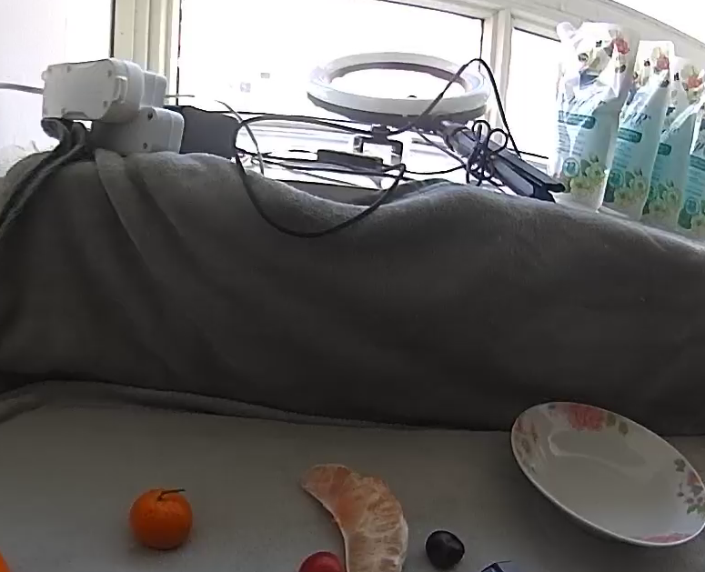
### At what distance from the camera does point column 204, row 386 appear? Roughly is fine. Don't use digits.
forty-three centimetres

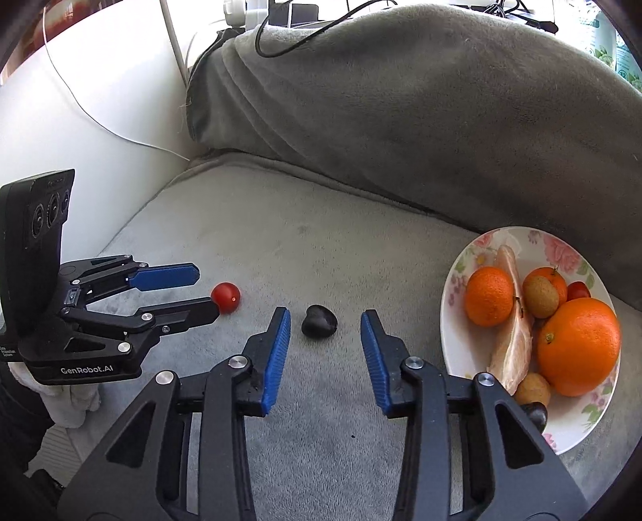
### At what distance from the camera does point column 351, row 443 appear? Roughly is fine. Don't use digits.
twelve centimetres

